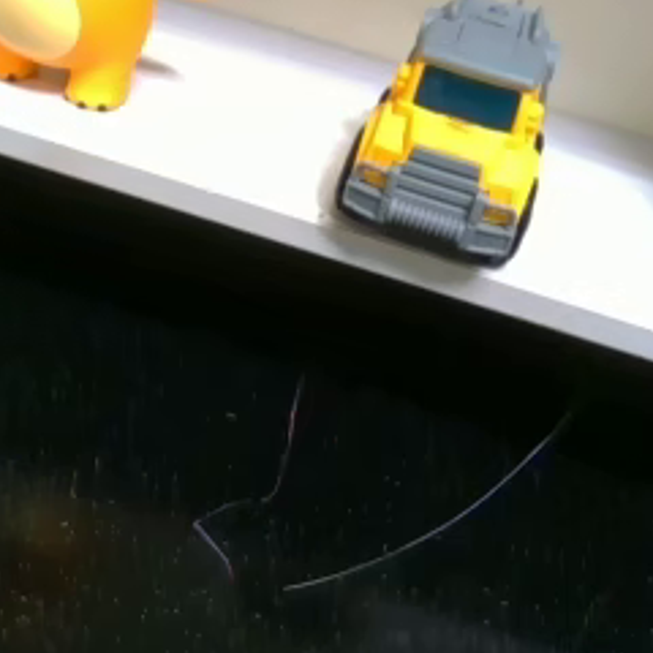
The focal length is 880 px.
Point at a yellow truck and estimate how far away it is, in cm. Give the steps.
Position in the image: (436, 186)
Edges: (388, 94), (541, 149)
Apparent size = sqrt((541 - 388)**2 + (149 - 94)**2) = 163 px
Actual size ~ 5.1 cm
Depth = focal length * actual size / apparent size = 880 * 5.1 / 163 = 27.5 cm
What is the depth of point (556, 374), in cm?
42.0
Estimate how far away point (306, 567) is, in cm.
29.9
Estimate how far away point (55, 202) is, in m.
0.461
